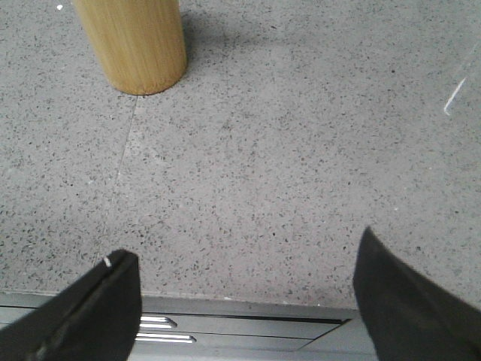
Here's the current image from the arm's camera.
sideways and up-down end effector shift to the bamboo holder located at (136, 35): Left 82 mm, up 68 mm.
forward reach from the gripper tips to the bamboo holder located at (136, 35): 204 mm.
